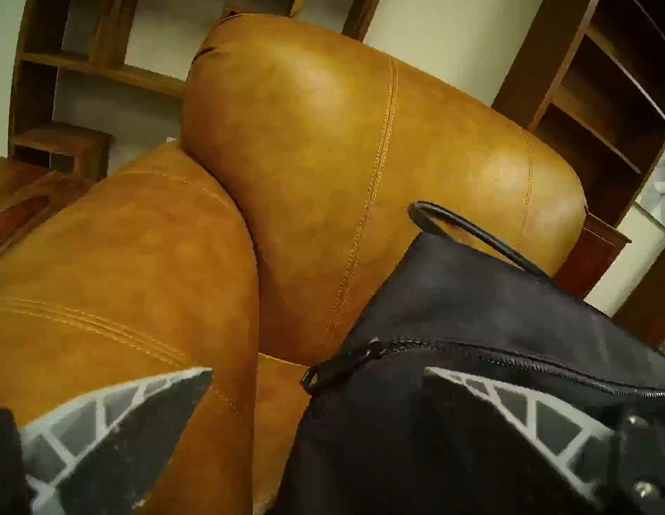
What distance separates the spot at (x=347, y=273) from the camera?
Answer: 19.1 inches.
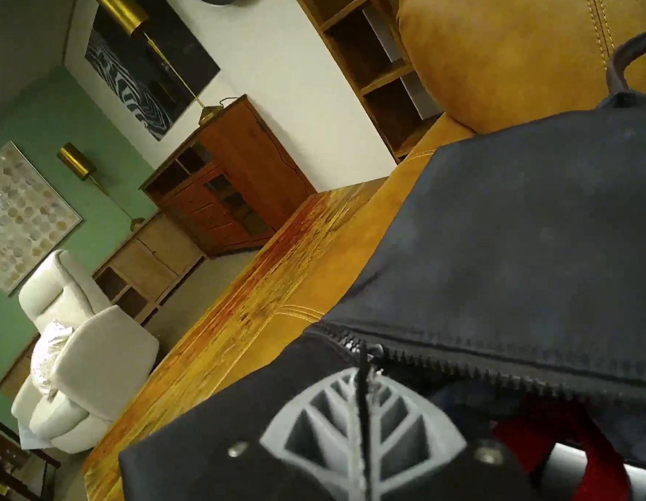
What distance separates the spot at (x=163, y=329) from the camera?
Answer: 120.3 inches.
